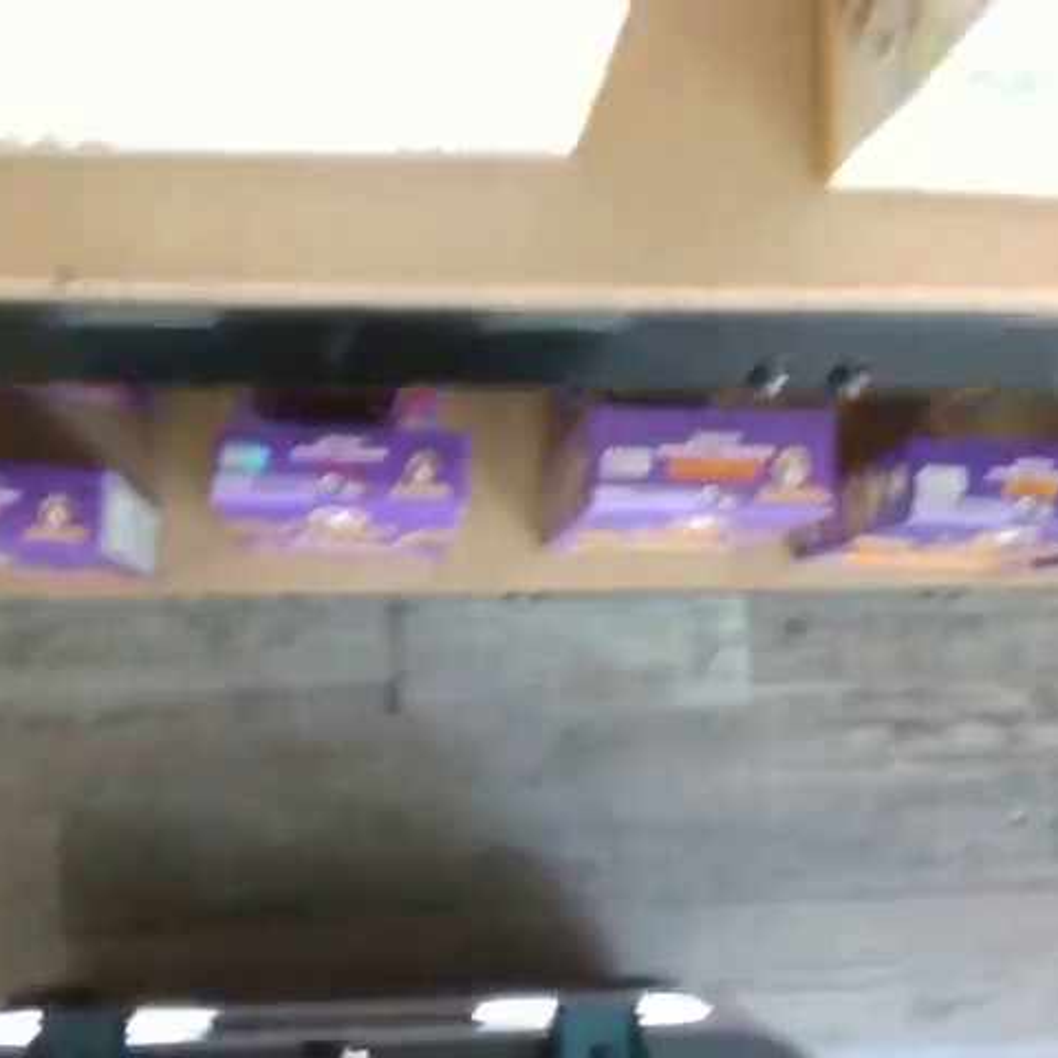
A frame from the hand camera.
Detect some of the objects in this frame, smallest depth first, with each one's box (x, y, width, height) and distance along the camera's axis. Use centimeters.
purple box: [212, 417, 257, 143], 72.1 cm
purple box: [544, 403, 294, 148], 73.5 cm

